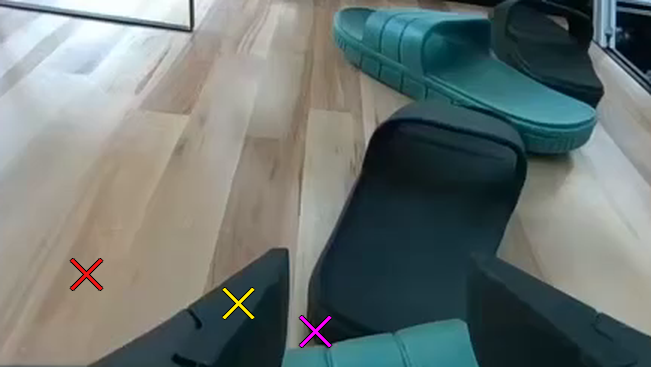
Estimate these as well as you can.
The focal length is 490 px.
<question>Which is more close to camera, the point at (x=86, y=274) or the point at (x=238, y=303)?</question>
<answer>point at (x=238, y=303)</answer>
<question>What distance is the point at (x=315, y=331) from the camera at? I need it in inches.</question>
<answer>8.8</answer>
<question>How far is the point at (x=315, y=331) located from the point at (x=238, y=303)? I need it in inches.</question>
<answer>6.1</answer>
